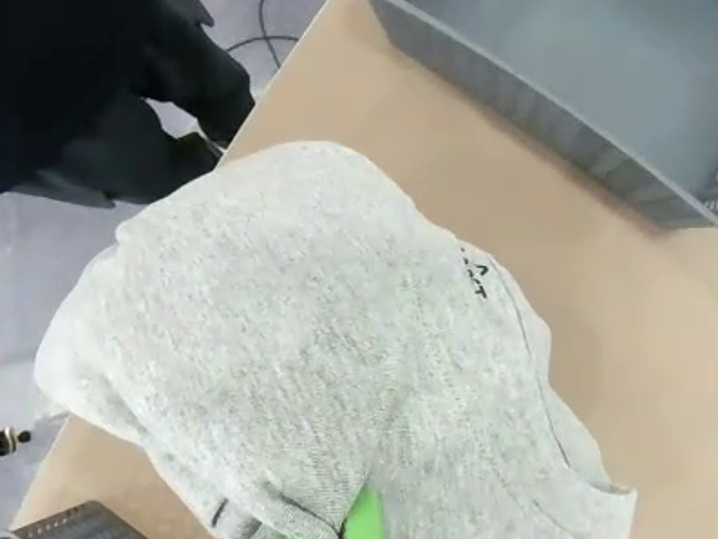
How distant is the surface at x=711, y=362 from the surface at x=2, y=116?
(a) 64.2 centimeters (b) 182.5 centimeters (c) 108.2 centimeters
(a)
Say the depth of the surface at x=534, y=109.
(a) 23.6 centimeters (b) 41.1 centimeters
(b)
What is the depth value of the surface at x=2, y=116?
(a) 80.1 centimeters (b) 52.9 centimeters (c) 121.2 centimeters
(b)
Estimate the distance from the camera to the surface at x=454, y=505.
(a) 34.4 centimeters (b) 7.1 centimeters (c) 15.7 centimeters (d) 3.2 centimeters
(c)
Tell me the distance between the surface at x=534, y=109 and the surface at x=324, y=33.
(a) 34.1 centimeters (b) 19.5 centimeters
(b)
Determine the distance from the surface at x=498, y=129 to the surface at x=454, y=505.
(a) 24.3 centimeters (b) 38.2 centimeters
(b)
